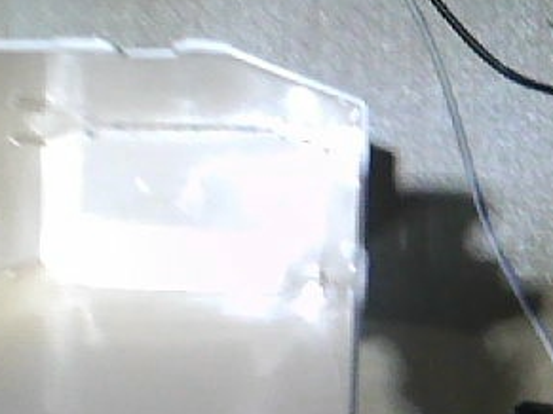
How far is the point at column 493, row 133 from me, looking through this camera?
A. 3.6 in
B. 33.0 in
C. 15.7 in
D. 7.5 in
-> B
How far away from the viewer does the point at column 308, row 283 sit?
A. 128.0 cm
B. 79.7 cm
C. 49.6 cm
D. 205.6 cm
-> B
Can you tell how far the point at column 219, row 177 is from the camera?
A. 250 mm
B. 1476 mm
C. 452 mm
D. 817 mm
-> D
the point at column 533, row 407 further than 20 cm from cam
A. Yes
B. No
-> B
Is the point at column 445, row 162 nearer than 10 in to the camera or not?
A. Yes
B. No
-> B
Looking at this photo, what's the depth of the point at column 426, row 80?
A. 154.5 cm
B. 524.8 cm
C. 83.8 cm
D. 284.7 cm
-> C
